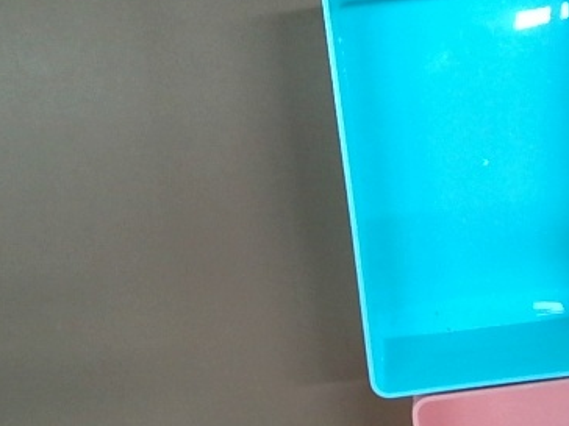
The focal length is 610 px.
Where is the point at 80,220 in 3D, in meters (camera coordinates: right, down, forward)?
(-0.184, 0.008, 0.563)

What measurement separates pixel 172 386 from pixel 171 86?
279 millimetres

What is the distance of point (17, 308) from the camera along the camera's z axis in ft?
1.906

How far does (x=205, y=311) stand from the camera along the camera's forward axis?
566 millimetres

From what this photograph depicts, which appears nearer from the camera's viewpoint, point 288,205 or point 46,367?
point 288,205

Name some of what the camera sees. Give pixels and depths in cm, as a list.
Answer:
- blue bin (510, 158): 52.1 cm

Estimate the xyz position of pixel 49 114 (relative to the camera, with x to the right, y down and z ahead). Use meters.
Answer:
(-0.205, -0.085, 0.551)

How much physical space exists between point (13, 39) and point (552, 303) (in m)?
0.531

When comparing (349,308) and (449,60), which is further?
(349,308)

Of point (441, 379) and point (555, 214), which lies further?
point (555, 214)

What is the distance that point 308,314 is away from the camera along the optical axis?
0.558 m

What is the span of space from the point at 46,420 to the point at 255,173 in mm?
322

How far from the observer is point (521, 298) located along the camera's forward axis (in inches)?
21.16

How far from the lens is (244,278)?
1.830ft

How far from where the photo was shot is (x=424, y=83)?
51.8 centimetres

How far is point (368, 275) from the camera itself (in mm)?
547

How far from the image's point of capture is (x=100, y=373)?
58.4 cm

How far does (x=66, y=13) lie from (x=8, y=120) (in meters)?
0.108
